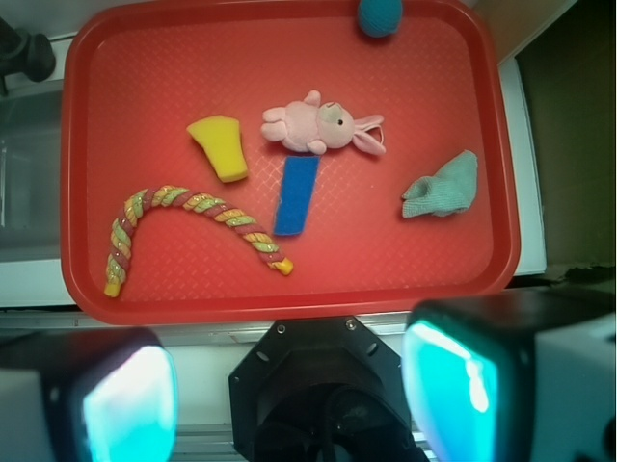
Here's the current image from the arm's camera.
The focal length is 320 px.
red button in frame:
False.
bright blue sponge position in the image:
(x=296, y=196)
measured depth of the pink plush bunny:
0.277 m.
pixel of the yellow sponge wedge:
(x=219, y=145)
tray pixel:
(x=145, y=95)
